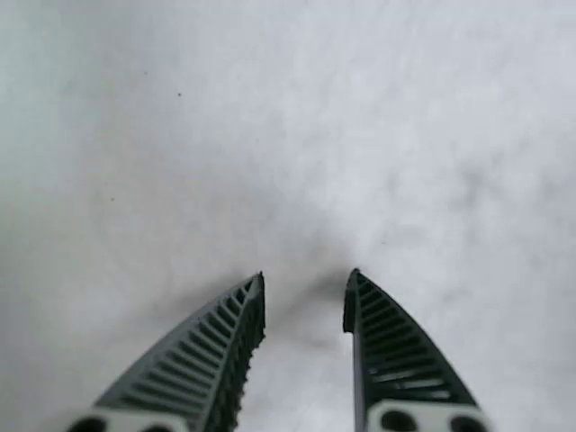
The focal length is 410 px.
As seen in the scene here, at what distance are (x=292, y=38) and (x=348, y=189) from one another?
50mm

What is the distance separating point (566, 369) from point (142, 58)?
0.16 metres

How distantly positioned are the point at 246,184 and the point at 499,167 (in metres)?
0.08

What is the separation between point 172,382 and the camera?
82 millimetres

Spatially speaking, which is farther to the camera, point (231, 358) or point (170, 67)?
point (170, 67)

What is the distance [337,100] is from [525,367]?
0.10 metres

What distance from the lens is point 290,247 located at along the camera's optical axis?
0.13 metres

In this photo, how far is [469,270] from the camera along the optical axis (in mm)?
125

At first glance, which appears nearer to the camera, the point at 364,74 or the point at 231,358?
the point at 231,358

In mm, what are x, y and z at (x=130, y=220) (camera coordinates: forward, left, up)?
(133, 51, -1)

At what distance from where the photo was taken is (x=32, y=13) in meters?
0.13

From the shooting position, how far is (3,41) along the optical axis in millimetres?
134

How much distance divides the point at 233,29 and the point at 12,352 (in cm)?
13.0

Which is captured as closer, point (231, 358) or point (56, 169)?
point (231, 358)

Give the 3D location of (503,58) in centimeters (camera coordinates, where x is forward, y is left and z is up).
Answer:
(12.2, -6.5, 4.7)

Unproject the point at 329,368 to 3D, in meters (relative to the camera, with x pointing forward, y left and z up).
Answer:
(0.130, -0.013, -0.048)

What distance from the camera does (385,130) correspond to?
12.5 cm

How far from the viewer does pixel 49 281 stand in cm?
13.5

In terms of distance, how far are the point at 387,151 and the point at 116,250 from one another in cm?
9.3

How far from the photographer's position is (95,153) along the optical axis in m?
0.13

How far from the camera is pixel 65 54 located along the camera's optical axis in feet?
0.43
